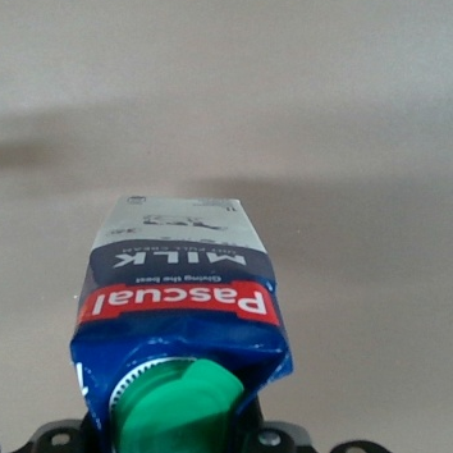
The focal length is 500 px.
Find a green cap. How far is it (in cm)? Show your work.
Pixel: (175, 421)
Edge pixels: (111, 426), (228, 426)
Size in pixels = 228 − 111 = 117 px
Real size ≈ 2.8 cm
Distance = focal length × real size ÷ size in pixels = 500 × 2.8 ÷ 117 = 12.0 cm
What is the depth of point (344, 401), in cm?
49.5
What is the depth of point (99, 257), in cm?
17.0
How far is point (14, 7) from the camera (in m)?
0.406
